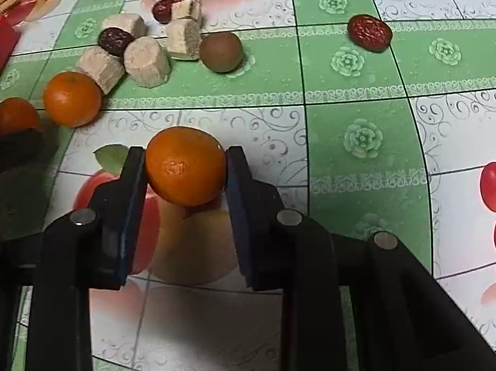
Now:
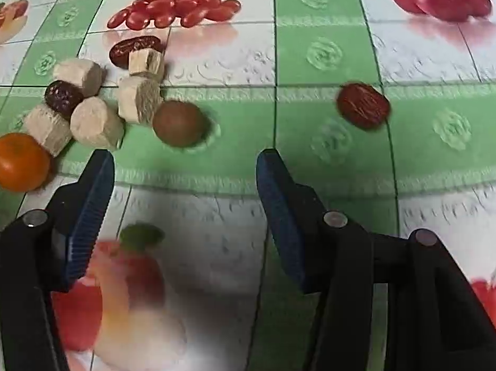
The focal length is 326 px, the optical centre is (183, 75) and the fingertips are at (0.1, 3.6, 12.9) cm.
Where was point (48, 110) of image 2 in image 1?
[101, 50]
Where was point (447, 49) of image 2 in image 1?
out of view
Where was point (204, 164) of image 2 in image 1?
[244, 85]
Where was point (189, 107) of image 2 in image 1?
[231, 36]
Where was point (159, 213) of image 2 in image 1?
[209, 126]
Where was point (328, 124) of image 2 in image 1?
[342, 50]
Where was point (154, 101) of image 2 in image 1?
[197, 41]
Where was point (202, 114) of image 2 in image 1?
[240, 44]
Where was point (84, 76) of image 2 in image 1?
[132, 25]
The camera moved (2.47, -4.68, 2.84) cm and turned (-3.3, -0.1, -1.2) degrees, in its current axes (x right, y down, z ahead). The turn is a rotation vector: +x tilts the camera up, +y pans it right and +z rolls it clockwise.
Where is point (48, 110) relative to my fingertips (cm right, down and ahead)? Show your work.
Match in image 1: (101, 50)
Lens distortion: small
With the camera's turn undone = (101, 50) rotated by (3.3, 0.1, 1.2) degrees = (102, 29)
Parallax in y = 29 - 110 = -81 px
Pixels from centre = 29 - 75 = -46 px
Depth = (focal length * move down - pixels from centre * move ahead) / parallax = (326 * (-4.68) - (-46) * 2.84) / (-81) = (-1525.68 - (-130.64)) / (-81) = -1395.04 / (-81) = 17.2 cm
Right of the camera ≈ -7.7 cm
Down from the camera ≈ 2.0 cm
From the fingertips = (right, down, depth) - fingertips = (-7.7, 2.0, 17.2) - (0.1, 3.6, 12.9) = (-7.8, -1.6, 4.3) cm
Is that point where the fingertips would close? no
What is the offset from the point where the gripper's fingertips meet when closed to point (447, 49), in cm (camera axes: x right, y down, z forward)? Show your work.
Match in image 1: out of view, so can't triangulate
Depth ≈ 14.4 cm
Right of the camera ≈ 15.6 cm
Down from the camera ≈ -1.5 cm
From the fingertips = (right, down, depth) - fingertips = (15.6, -1.5, 14.4) - (0.1, 3.6, 12.9) = (15.5, -5.1, 1.5) cm
Is that point where the fingertips would close? no
